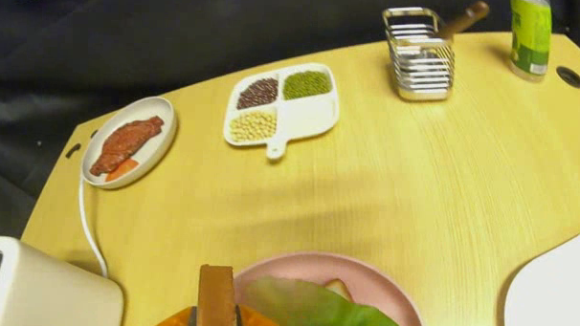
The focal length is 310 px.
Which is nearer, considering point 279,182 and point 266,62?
point 279,182

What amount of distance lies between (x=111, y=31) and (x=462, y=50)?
0.622 meters

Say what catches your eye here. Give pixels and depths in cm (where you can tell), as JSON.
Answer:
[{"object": "wire rack", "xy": [418, 54]}, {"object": "green-labelled bottle", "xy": [529, 20]}, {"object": "white tray", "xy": [554, 307]}, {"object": "wooden table", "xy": [441, 173], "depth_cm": 30.2}, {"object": "white toaster", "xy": [30, 321], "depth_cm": 15.7}, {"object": "pink plate", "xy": [364, 278], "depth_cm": 23.3}]

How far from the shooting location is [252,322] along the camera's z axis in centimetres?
11.6

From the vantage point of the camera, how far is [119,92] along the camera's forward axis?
2.010 ft

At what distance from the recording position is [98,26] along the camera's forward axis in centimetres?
46.5

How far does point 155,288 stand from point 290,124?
0.277 m

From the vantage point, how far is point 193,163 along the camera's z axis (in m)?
0.421

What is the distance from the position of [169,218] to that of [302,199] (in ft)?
0.555

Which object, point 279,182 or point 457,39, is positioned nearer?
point 279,182

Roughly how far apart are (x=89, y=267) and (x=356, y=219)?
35.0cm

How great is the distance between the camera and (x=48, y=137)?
706mm

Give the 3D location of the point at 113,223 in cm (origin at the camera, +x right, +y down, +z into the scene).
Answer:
(-24.6, 9.7, 38.4)

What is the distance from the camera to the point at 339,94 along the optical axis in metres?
0.429

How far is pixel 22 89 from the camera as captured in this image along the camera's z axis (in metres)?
0.554

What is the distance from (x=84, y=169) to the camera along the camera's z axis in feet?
1.518

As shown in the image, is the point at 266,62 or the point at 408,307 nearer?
the point at 408,307

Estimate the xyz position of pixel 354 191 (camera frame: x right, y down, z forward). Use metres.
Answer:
(0.067, 0.032, 0.318)
